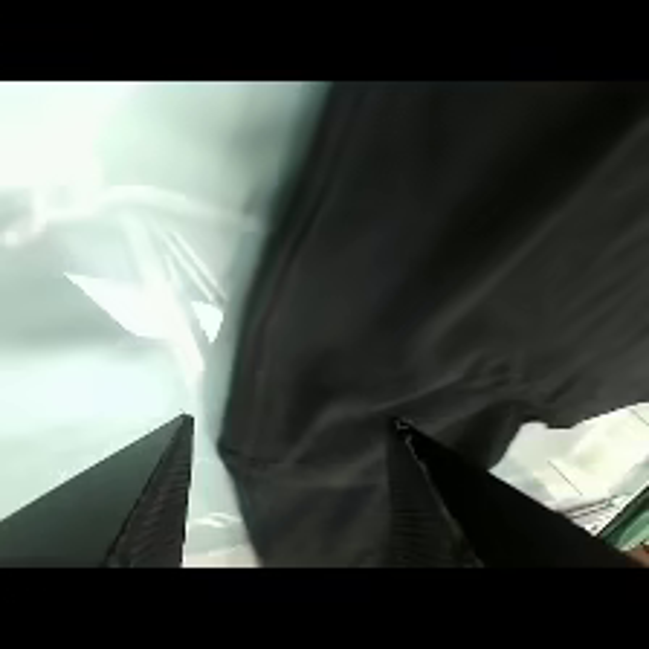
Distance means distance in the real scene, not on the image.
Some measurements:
Prompt: Next, the distance between the spot at [224, 172] and the spot at [111, 126].
Response: 0.030 m

Prompt: What distance separates the spot at [352, 120] from the camera?
Response: 0.166 m

Prompt: What distance is the spot at [207, 172] from the camera at?
Response: 0.153 m

Prompt: I'd like the distance from the camera to the spot at [111, 126].
Response: 0.132 m

Prompt: What's the distance from my viewpoint to the spot at [224, 172]?
Response: 0.155 m

Prompt: Is the spot at [224, 120] more distant from the camera than 0.3 m?
Response: No

Prompt: Is the spot at [328, 105] less than 0.2 m out from the lens?
Response: Yes

Prompt: Please tell me the depth of the spot at [79, 212] as seen from the camera.
Response: 0.142 m

